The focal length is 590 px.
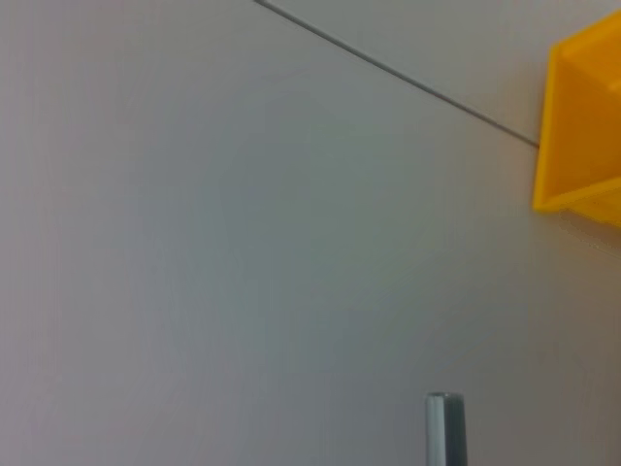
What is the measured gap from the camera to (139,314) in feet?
0.92

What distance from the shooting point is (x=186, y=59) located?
327 millimetres

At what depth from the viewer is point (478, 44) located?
1.457 ft

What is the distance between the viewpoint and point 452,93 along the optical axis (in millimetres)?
418

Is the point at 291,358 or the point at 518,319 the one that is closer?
the point at 291,358

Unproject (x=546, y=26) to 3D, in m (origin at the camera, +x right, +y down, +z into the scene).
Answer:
(0.199, -0.171, 0.489)

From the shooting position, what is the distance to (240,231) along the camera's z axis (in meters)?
0.32

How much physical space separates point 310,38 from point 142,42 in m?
0.11

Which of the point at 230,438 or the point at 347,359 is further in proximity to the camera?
the point at 347,359

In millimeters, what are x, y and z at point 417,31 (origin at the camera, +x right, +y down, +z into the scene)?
(80, -143, 417)

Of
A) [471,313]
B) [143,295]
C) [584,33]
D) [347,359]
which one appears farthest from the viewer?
[584,33]

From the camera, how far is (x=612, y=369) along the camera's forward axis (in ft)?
1.39

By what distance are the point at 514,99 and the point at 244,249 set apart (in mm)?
257

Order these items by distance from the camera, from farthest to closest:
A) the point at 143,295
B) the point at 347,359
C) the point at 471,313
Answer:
the point at 471,313 > the point at 347,359 > the point at 143,295

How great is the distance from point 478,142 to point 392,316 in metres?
0.15

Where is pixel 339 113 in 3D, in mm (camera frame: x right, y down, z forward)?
(22, -76, 367)

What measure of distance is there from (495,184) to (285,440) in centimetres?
23.1

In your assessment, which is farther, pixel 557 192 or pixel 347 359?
pixel 557 192

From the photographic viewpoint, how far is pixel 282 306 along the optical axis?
316 millimetres

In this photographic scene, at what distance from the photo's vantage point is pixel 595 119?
1.500ft

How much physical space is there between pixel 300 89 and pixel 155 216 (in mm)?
123

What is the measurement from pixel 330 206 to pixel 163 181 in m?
0.10

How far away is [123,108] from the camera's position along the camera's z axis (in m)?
0.30
